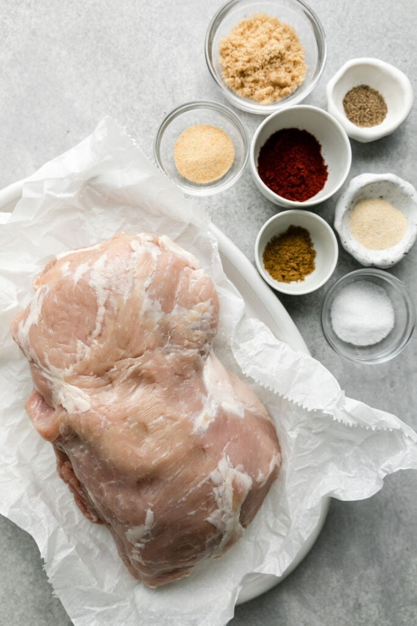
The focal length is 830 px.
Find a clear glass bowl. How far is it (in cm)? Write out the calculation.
Position in the image: (200, 118)
Edge pixels: (160, 125), (245, 162)
Span in pixels = sqrt((245 - 160)^2 + (162 - 125)^2) = 93 px
True span: about 7.7 cm
Distance = focal length * true span / span in pixels = 830 * 7.7 / 93 = 68.7 cm
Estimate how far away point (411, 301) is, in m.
0.679
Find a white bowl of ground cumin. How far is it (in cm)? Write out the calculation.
Position in the image: (295, 252)
Edge pixels: (294, 294), (297, 209)
Span in pixels = sqrt((297 - 294)^2 + (294 - 209)^2) = 85 px
True span: about 6.9 cm
Distance = focal length * true span / span in pixels = 830 * 6.9 / 85 = 67.4 cm
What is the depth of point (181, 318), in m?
0.579
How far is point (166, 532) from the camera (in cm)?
58.3
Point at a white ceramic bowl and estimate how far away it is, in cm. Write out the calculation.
Position in the image: (325, 138)
Edge pixels: (259, 126), (348, 170)
Span in pixels = sqrt((348 - 259)^2 + (170 - 126)^2) = 99 px
True span: about 8.0 cm
Distance = focal length * true span / span in pixels = 830 * 8.0 / 99 = 67.1 cm
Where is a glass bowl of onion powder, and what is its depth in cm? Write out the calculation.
Position in the image: (201, 148)
Edge pixels: (174, 109), (230, 185)
Span in pixels = sqrt((230 - 174)^2 + (185 - 109)^2) = 94 px
True span: about 7.8 cm
Distance = focal length * true span / span in pixels = 830 * 7.8 / 94 = 68.9 cm
